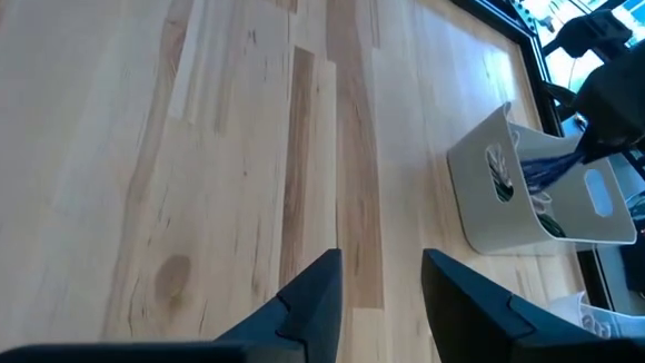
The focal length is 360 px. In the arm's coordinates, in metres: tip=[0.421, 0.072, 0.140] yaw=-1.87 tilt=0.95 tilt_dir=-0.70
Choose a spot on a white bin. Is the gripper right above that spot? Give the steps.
White bin: at (505, 232)
Where the gripper would land: (252, 327)
Error right in the picture ≈ 0.208 m
Error up in the picture ≈ 0.095 m
Picture right, in the arm's axes = (cos(yaw), sin(yaw)) = (cos(-1.87), sin(-1.87)) = (-0.295, -0.956)
Picture up, in the arm's axes = (-sin(yaw), cos(yaw)) = (0.956, -0.295)
Move = error right × picture right + error up × picture up = 0.208 × (-0.295, -0.956) + 0.095 × (0.956, -0.295) = (0.029, -0.227) m
New position = tip + move = (0.421, 0.072) + (0.029, -0.227) = (0.450, -0.155) m
Length of the move = √(0.029² + (-0.227)²) = 0.229 m
Lined up (within 0.02 m)? 0.229 ≥ 0.02, so no
